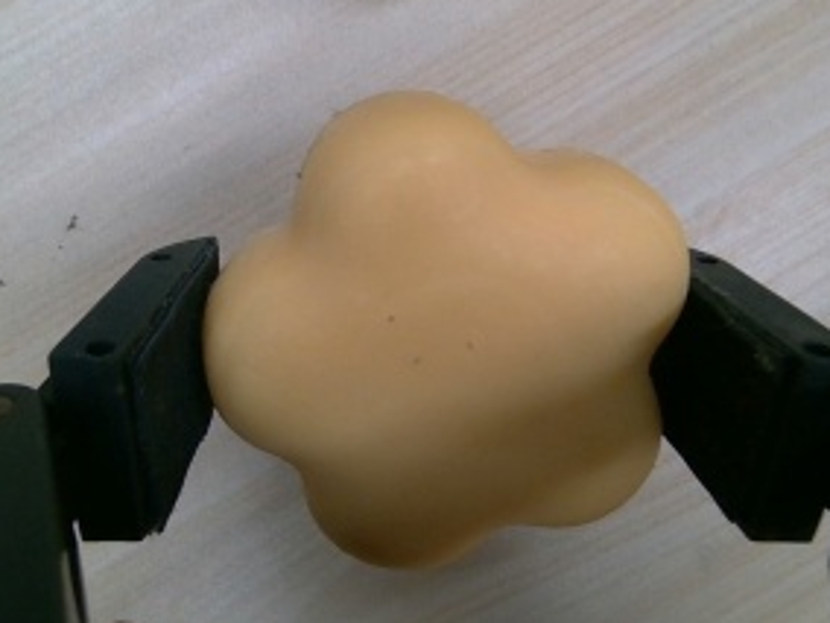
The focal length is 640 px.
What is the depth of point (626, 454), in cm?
8.8
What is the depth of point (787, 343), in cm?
7.1
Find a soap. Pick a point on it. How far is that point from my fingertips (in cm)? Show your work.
Where the fingertips would meet: at (440, 320), depth ≈ 11.2 cm
Soap: at (439, 320), depth ≈ 7.7 cm
Forward = object depth - fingertip depth = 7.7 - 11.2 = -3.5 cm
Right of the fingertips ≈ -0.3 cm
Down from the fingertips ≈ -0.2 cm
Straight-line distance = sqrt(forward^2 + right^2 + down^2) = sqrt((-3.5)^2 + (-0.3)^2 + (-0.2)^2) = 3.5 cm
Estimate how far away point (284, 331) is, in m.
0.078
